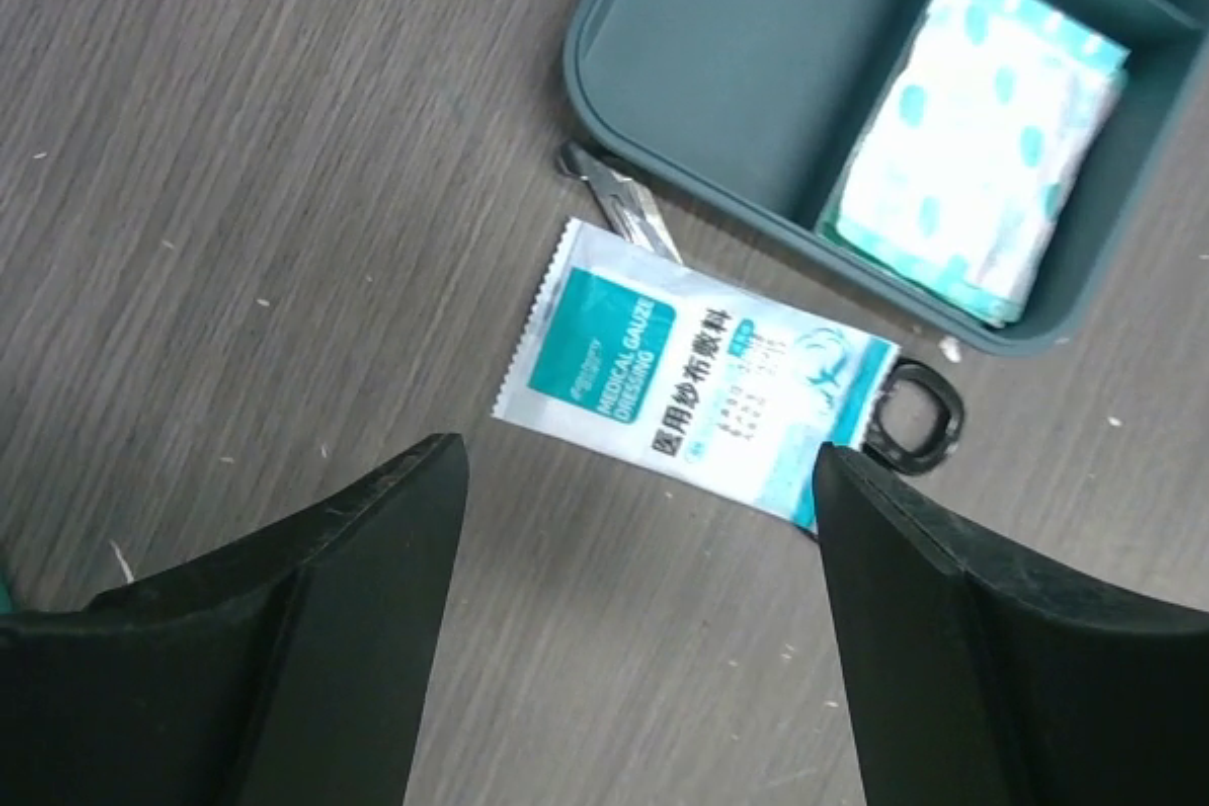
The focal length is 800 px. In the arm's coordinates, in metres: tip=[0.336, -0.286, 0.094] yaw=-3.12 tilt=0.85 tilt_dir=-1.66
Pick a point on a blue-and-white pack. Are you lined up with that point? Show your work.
Blue-and-white pack: pixel (655, 365)
Going straight down, the gripper lands at: (603, 414)
Error right in the picture ≈ 0.014 m
Error up in the picture ≈ 0.015 m
Picture right, in the arm's axes = (cos(yaw), sin(yaw)) = (cos(-3.12), sin(-3.12)) = (-1.000, -0.022)
Picture up, in the arm's axes = (-sin(yaw), cos(yaw)) = (0.022, -1.000)
Move = error right × picture right + error up × picture up = 0.014 × (-1.000, -0.022) + 0.015 × (0.022, -1.000) = (-0.014, -0.015) m
New position = tip + move = (0.336, -0.286) + (-0.014, -0.015) = (0.322, -0.301) m
Distance to move = √((-0.014)² + (-0.015)²) = 0.021 m
Lined up (within 0.02 m)? 0.021 ≥ 0.02, so no
